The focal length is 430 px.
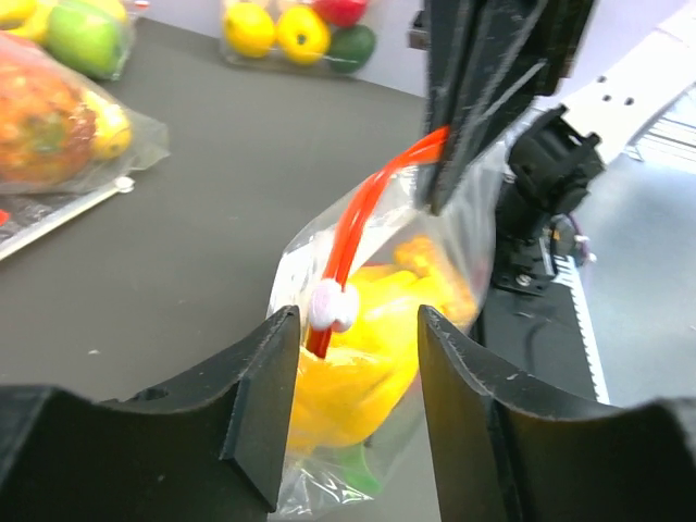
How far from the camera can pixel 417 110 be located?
66.1cm

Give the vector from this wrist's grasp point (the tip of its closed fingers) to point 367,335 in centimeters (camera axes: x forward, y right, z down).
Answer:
(3.2, 0.5, 1.2)

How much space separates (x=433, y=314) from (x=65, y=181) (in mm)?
373

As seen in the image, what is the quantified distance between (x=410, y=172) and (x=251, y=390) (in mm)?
118

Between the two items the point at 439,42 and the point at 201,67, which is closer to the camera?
the point at 439,42

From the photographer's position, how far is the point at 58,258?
0.378m

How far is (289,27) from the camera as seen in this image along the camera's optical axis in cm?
59.9

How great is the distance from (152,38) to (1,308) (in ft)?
1.483

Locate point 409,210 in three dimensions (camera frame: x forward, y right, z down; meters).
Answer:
(0.179, 0.023, -0.022)

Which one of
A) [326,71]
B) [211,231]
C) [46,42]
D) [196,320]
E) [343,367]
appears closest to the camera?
[343,367]

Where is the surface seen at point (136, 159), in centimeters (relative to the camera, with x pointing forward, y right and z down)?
(42.3, -21.8, -10.3)

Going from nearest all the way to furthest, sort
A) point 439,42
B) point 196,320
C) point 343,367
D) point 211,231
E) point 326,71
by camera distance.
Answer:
point 439,42, point 343,367, point 196,320, point 211,231, point 326,71

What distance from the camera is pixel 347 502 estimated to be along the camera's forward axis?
1.024 ft

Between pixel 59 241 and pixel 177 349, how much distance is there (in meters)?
0.157

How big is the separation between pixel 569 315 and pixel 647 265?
18.1 cm

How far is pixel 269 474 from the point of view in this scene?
0.335ft

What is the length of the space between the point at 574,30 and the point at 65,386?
0.390 m

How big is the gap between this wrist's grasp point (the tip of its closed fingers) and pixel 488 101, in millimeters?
101

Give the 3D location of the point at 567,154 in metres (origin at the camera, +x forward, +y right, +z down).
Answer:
(0.407, 0.206, -0.103)

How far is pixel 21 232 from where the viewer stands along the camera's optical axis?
362 mm

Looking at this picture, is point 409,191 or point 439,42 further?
point 409,191

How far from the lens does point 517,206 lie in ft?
1.573

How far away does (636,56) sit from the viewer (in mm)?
388

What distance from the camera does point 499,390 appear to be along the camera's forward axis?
0.076 metres

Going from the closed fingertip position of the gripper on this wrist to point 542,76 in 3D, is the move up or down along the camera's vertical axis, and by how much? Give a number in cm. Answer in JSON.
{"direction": "up", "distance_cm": 10.1}

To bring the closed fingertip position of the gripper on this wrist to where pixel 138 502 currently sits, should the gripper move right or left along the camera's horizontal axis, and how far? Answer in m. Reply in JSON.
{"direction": "left", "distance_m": 0.027}

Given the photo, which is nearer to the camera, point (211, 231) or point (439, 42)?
point (439, 42)
